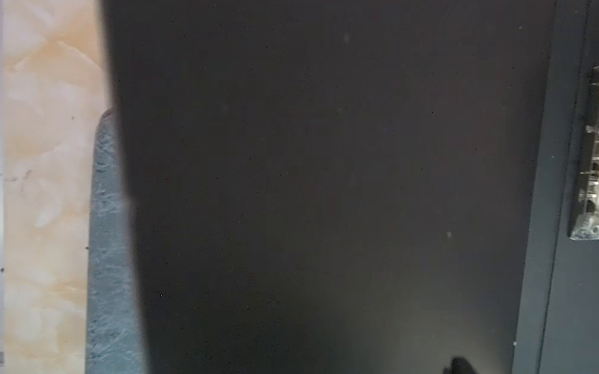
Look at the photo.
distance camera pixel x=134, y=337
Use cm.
Approximately 22.6 cm.
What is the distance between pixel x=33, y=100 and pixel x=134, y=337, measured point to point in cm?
Approximately 12.5 cm.
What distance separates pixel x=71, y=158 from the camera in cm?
Approximately 23.3 cm.
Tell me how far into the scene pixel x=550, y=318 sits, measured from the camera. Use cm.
Approximately 25.6 cm.
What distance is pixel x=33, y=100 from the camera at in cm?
Approximately 22.4 cm.
